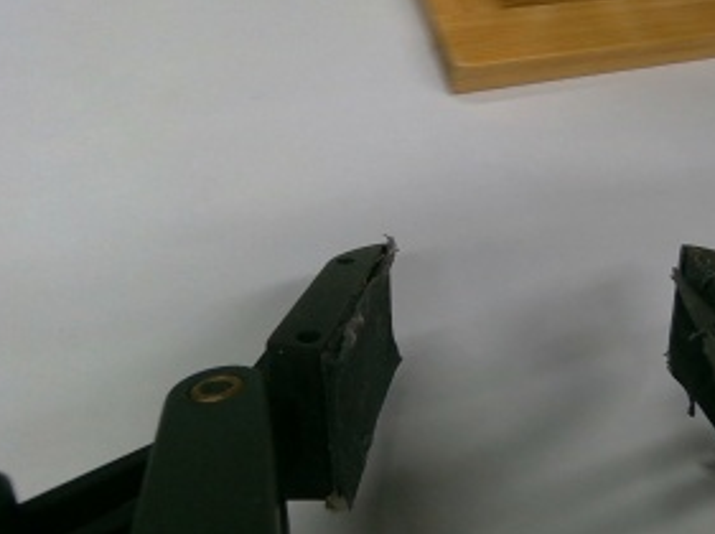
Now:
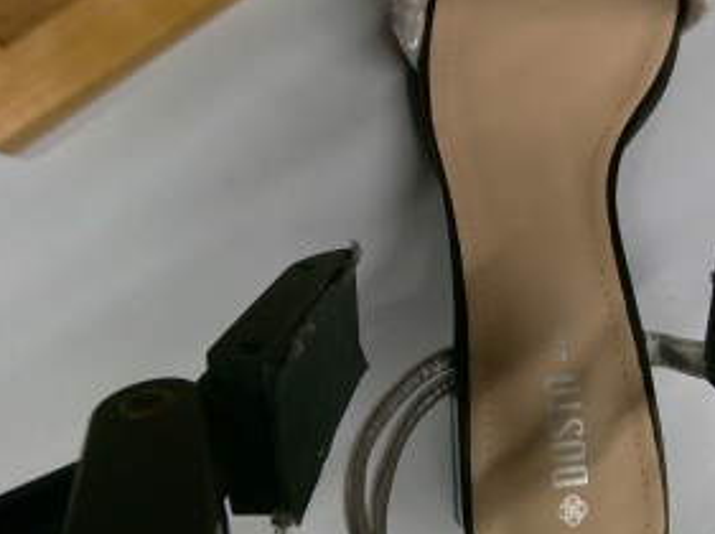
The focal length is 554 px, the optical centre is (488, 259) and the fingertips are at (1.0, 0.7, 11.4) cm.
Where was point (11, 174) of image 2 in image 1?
[441, 108]
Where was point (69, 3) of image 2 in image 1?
[569, 1]
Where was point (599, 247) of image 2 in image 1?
out of view
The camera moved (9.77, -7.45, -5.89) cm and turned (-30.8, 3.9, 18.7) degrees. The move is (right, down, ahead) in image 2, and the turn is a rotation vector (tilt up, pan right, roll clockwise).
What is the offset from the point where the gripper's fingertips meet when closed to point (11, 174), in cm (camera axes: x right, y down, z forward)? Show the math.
Same point in image 1: (441, 108)
Lens distortion: small
Without the rotation = (441, 108) rotated by (30.8, -3.9, -18.7) degrees = (252, -268)
Disparity in y = -268 - 174 = -442 px
Pixels from centre = -268 - 259 = -527 px
Depth = (focal length × move down - pixels from centre × move ahead) / disparity = (554 × (-7.45) - (-527) × (-5.89)) / (-442) = (-4127.3 - 3104.03) / (-442) = -7231.33 / (-442) = 16.4 cm
Right of the camera ≈ -14.3 cm
Down from the camera ≈ -2.6 cm
Offset = (right, down, depth) - fingertips = (-14.3, -2.6, 16.4) - (1.0, 0.7, 11.4) = (-15.3, -3.3, 5.0) cm
Between the fingers? no
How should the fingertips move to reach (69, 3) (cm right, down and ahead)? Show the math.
Same point in image 1: (569, 1)
Lens distortion: small
Without the rotation = (569, 1) rotated by (30.8, -3.9, -18.7) degrees = (359, -564)
Disparity in y = -564 - 3 = -567 px
Pixels from centre = -564 - 259 = -823 px
Depth = (focal length × move down - pixels from centre × move ahead) / disparity = (554 × (-7.45) - (-823) × (-5.89)) / (-567) = (-4127.3 - 4847.47) / (-567) = -8974.77 / (-567) = 15.8 cm
Right of the camera ≈ -12.1 cm
Down from the camera ≈ -7.4 cm
Offset = (right, down, depth) - fingertips = (-12.1, -7.4, 15.8) - (1.0, 0.7, 11.4) = (-13.1, -8.1, 4.4) cm
Between the fingers? no
